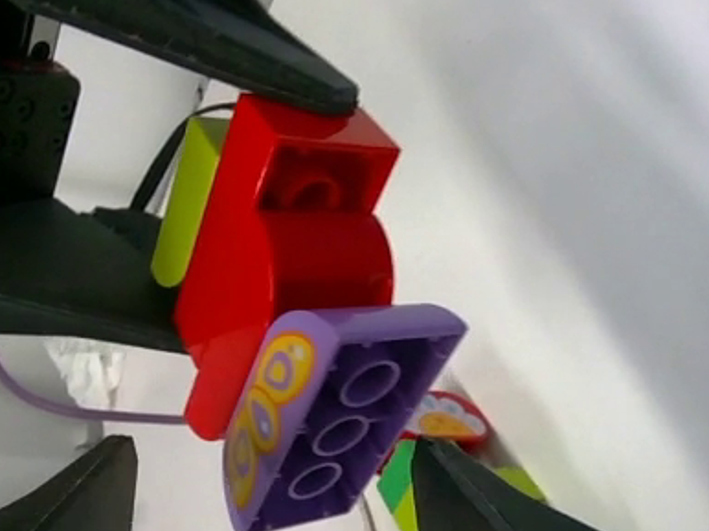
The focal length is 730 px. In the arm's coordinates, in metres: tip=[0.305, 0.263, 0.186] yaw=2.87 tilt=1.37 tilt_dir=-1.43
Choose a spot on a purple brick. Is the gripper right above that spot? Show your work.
Purple brick: at (329, 414)
Spot straight below the gripper: (273, 452)
Gap right in the picture ≈ 0.006 m
Gap up in the picture ≈ 0.007 m
Picture right, in the arm's axes = (cos(yaw), sin(yaw)) = (cos(2.87), sin(2.87)) = (-0.963, 0.268)
Picture up, in the arm's axes = (-sin(yaw), cos(yaw)) = (-0.268, -0.963)
Move = gap right × picture right + gap up × picture up = 0.006 × (-0.963, 0.268) + 0.007 × (-0.268, -0.963) = (-0.008, -0.005) m
Goal = tip + move = (0.305, 0.263) + (-0.008, -0.005) = (0.297, 0.258) m
Length of the move = √((-0.008)² + (-0.005)²) = 0.009 m
Lined up (within 0.02 m)? 0.009 < 0.02, so yes
